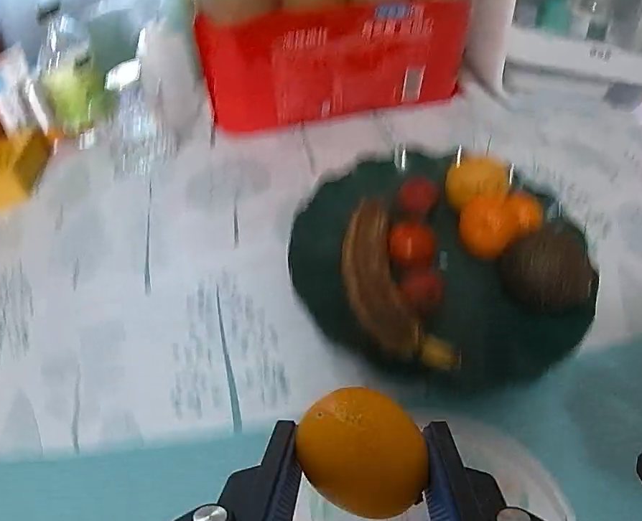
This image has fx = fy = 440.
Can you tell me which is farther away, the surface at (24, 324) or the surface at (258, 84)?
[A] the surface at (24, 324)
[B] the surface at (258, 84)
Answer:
B
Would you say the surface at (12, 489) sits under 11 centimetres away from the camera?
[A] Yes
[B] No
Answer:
B
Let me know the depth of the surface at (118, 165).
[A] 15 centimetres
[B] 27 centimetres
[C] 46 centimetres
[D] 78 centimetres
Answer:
C
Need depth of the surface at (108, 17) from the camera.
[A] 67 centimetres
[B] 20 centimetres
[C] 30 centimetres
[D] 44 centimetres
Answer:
D
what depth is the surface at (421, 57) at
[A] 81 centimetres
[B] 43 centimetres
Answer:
B
